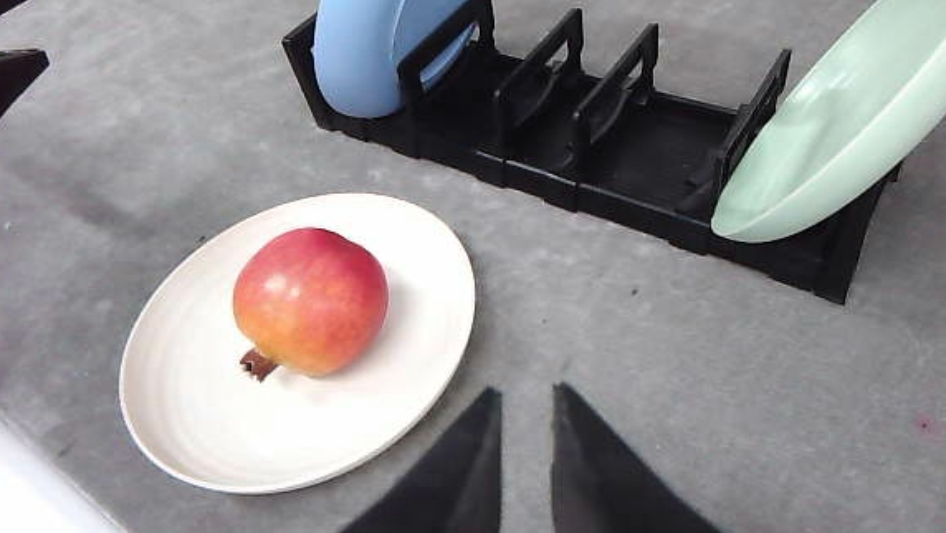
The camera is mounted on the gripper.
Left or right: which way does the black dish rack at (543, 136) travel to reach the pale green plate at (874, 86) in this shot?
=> right
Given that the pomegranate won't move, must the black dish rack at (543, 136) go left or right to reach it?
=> left
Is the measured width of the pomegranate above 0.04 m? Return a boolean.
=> true
